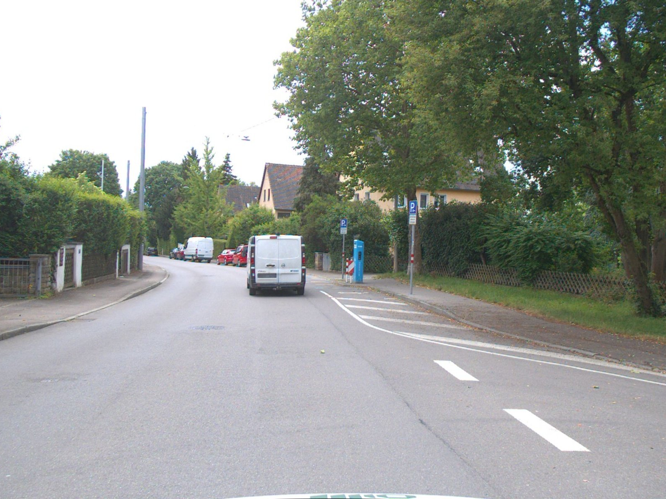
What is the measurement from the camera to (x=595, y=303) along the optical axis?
1951cm

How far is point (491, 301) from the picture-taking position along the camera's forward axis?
1949 cm

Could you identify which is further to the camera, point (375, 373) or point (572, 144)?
point (572, 144)

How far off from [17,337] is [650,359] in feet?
34.6

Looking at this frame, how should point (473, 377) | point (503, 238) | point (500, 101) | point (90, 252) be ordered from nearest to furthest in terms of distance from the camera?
point (473, 377), point (500, 101), point (90, 252), point (503, 238)

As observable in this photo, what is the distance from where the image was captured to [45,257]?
18497mm

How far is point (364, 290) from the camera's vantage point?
83.6 ft

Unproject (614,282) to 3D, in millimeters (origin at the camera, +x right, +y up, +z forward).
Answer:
(9377, -1068, 22474)

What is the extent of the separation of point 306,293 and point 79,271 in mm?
7551

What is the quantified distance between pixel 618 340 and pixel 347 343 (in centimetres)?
506

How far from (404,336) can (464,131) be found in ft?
15.9

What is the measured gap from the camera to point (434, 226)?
32.2 m

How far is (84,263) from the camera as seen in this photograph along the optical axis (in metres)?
22.4

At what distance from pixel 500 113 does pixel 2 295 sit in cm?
1372

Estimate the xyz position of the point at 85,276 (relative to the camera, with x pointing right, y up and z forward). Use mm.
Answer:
(-8396, -872, 22762)

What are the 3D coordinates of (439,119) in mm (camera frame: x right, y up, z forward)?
(2429, 2817, 15339)

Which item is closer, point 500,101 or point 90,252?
point 500,101

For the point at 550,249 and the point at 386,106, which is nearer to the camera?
the point at 550,249

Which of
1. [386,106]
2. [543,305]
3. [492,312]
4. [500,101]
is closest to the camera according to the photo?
[500,101]

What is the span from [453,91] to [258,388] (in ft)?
32.6

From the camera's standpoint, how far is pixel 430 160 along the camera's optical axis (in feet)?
99.2

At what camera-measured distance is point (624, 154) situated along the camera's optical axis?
14452 millimetres

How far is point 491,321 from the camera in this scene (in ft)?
48.5
